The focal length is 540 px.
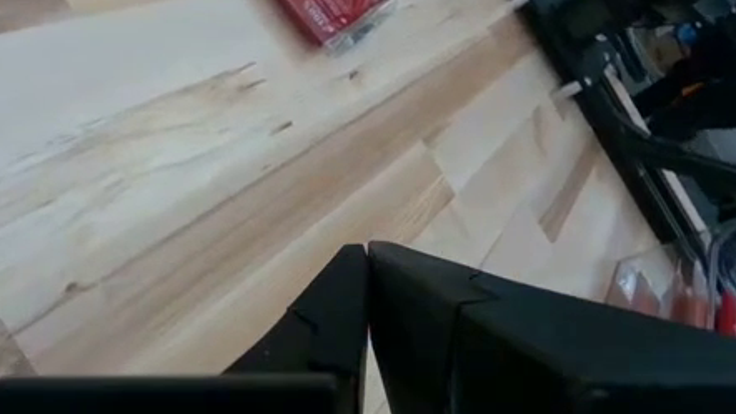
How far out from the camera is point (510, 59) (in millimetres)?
532

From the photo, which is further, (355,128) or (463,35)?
(463,35)

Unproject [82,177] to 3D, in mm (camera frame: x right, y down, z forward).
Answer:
(-110, -11, 197)

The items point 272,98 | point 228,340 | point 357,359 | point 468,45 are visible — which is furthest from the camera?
point 468,45

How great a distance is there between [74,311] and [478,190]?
29.2 centimetres

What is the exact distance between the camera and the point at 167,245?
0.702 ft

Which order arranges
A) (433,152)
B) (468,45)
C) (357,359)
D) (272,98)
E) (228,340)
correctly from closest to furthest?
(357,359), (228,340), (272,98), (433,152), (468,45)

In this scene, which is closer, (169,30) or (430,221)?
(169,30)

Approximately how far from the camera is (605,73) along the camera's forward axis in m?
0.640

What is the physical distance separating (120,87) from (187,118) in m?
0.032

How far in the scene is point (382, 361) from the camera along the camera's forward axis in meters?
0.087

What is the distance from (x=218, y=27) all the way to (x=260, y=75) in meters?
0.033

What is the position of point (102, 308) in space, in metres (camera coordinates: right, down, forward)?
(-0.096, 0.037, 0.188)

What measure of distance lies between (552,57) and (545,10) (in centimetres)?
5.1

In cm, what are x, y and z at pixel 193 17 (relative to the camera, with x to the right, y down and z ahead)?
(-8.9, -9.7, 26.2)

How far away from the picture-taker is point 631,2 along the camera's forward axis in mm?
554

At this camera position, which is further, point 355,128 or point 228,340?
point 355,128

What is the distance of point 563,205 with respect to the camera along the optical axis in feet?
1.636

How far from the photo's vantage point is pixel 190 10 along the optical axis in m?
0.261

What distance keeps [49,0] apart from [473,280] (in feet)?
0.717

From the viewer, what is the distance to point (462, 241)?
367mm

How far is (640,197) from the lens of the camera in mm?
633

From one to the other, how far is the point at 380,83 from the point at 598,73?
0.362 m
